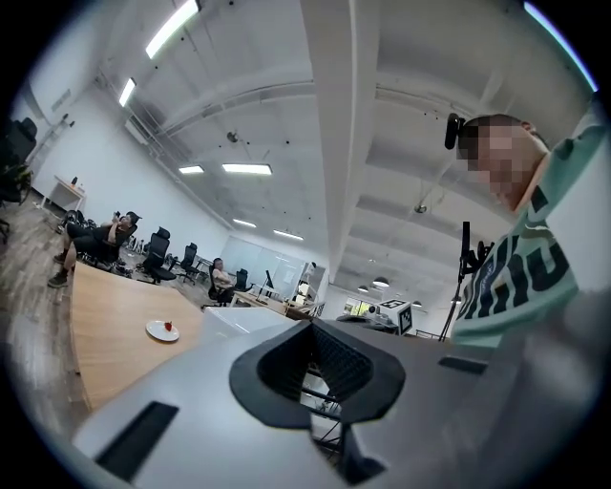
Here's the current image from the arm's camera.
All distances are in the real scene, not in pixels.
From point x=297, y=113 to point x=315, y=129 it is 1.4 ft.
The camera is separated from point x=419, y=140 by 5.1 ft.
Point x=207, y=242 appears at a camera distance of 18.7 ft.
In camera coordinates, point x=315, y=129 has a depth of 7.0 ft.
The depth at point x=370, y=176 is 8.8 ft.
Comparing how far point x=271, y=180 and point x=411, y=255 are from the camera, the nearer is point x=271, y=180.
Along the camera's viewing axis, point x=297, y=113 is 6.3 ft out.
